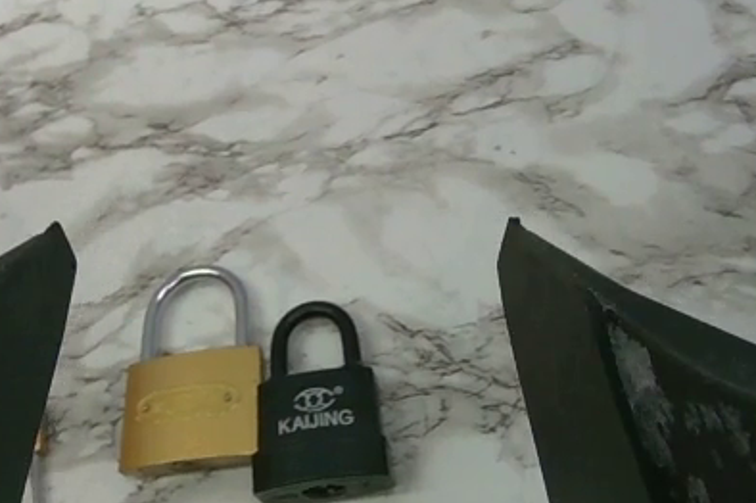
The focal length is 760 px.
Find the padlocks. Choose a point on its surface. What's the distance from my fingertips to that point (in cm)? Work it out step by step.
Where the fingertips would meet: pixel (283, 253), depth ≈ 14.9 cm
Padlocks: pixel (319, 429), depth ≈ 31.0 cm
Ahead = object depth - fingertip depth = 31.0 - 14.9 = 16.1 cm
Right of the fingertips ≈ 0.8 cm
Down from the fingertips ≈ 9.4 cm
Straight-line distance = √(ahead² + right² + down²) = √(16.1² + 0.8² + 9.4²) = 18.7 cm
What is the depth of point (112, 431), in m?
0.359
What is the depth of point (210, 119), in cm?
46.6
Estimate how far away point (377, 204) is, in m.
0.401
